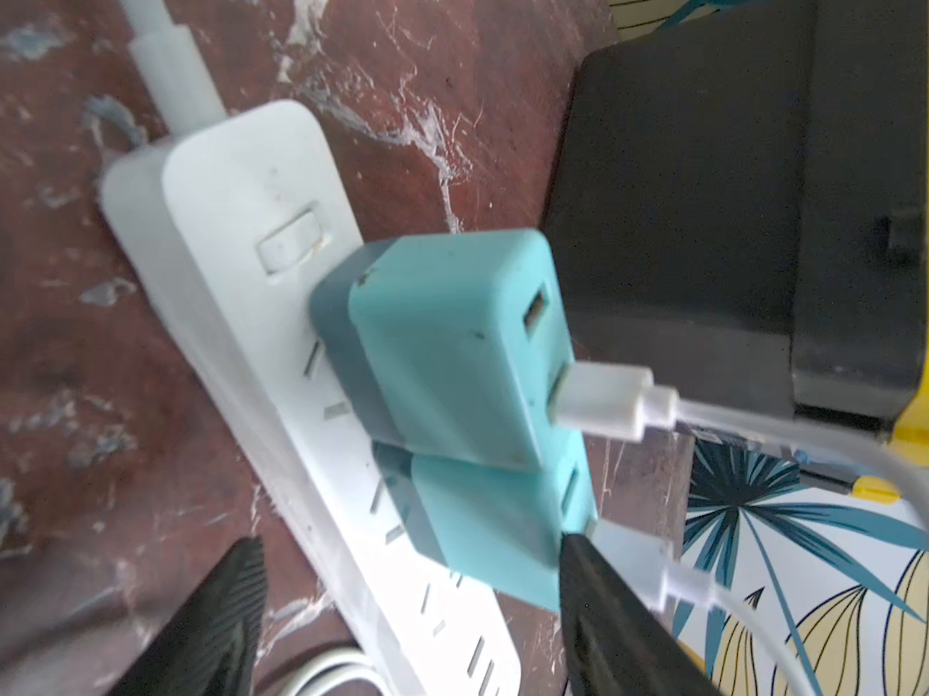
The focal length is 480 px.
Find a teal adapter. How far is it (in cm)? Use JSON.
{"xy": [435, 315], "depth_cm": 8.2}
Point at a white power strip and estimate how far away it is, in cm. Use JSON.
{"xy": [229, 215], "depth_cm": 8.9}
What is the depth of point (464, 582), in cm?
15.6
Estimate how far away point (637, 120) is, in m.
0.223
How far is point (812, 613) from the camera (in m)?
0.517
